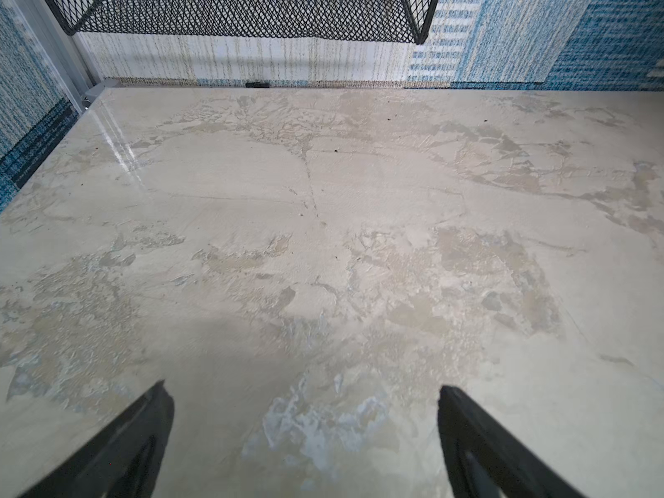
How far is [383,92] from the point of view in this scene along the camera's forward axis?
1.193ft

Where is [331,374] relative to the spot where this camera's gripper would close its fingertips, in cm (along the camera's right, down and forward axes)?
(0.6, 2.0, 7.0)

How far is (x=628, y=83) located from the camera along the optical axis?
410 millimetres

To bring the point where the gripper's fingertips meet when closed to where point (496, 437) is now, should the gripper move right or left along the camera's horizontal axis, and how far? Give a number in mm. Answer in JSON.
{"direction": "right", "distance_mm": 48}

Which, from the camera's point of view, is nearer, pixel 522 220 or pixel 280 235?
pixel 280 235

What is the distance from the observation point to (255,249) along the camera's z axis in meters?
0.213

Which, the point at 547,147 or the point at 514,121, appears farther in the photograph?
the point at 514,121

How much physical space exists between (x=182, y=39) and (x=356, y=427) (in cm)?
44.8

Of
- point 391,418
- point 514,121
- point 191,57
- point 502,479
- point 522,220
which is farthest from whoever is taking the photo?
point 191,57

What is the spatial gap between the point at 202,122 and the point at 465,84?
0.355 m

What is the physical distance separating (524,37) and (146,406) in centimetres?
51.1

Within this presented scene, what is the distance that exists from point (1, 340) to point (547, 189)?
0.430 meters

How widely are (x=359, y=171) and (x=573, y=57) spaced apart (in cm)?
35.6

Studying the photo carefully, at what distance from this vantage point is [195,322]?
0.177 metres

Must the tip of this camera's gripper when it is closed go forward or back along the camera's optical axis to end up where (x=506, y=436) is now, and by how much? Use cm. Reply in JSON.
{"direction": "back", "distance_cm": 2.1}

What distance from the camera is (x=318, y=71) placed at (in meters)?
0.379

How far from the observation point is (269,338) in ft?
0.573

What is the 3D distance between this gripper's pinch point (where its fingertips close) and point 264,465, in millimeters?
73

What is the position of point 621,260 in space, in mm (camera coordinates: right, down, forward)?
(216, 8, 226)

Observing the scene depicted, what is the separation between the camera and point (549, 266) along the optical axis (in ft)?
0.719

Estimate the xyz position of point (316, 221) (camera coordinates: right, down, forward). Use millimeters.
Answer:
(-14, -22, 232)

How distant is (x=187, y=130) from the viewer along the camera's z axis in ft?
0.976

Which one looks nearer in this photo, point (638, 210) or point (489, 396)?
point (489, 396)

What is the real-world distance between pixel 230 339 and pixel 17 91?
1.126 feet

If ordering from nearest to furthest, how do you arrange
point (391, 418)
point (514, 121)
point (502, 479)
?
point (502, 479) → point (391, 418) → point (514, 121)

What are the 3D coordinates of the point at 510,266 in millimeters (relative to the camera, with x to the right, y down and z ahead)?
(131, 12, 217)

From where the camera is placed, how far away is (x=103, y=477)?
6.1 centimetres
